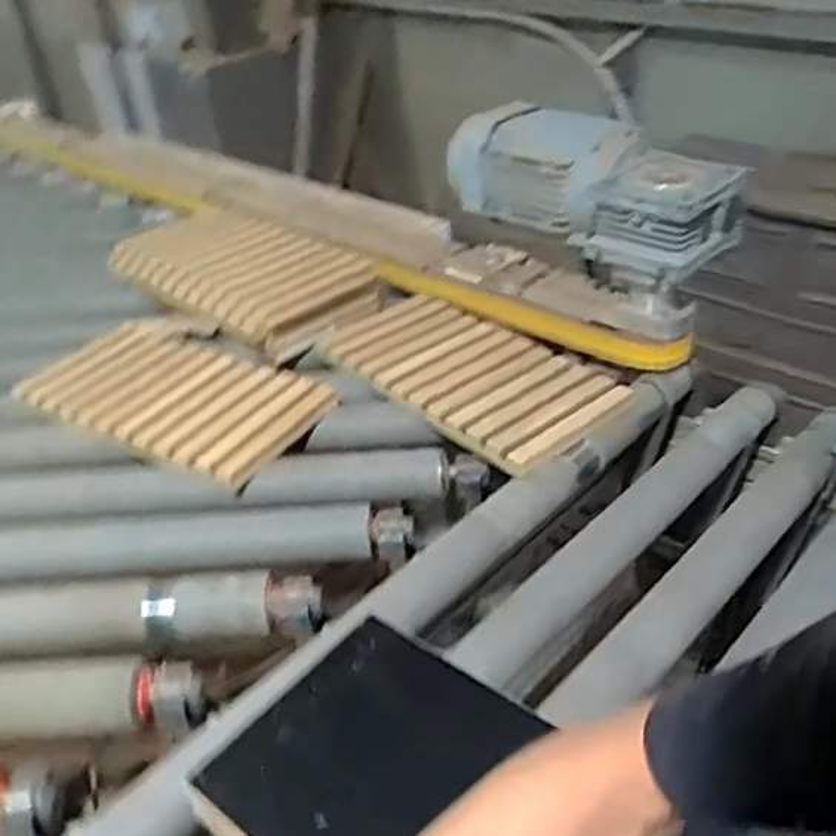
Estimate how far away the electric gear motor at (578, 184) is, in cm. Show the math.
Opposite edges: (451, 136), (734, 245)
Physical span ~ 34.8 cm
Span in the image = sqrt((734 - 451)**2 + (245 - 136)**2) = 303 px
Focal length ~ 840 px
Distance from the camera = focal length * physical span / span in the image = 840 * 34.8 / 303 = 96.5 cm
